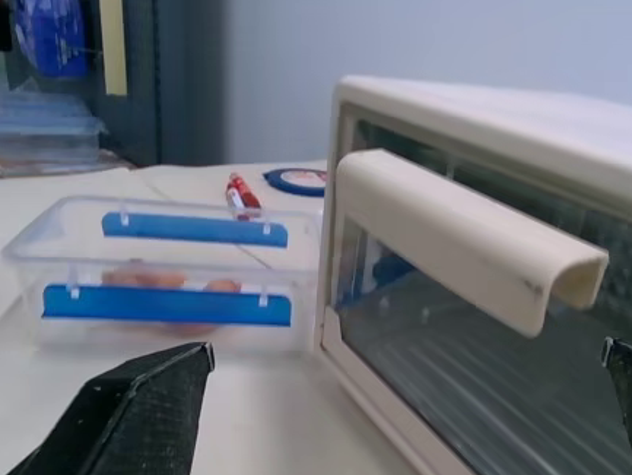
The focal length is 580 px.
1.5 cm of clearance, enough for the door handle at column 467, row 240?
No.
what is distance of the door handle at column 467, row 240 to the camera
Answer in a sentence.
The distance between the lens and the door handle at column 467, row 240 is 0.185 m.
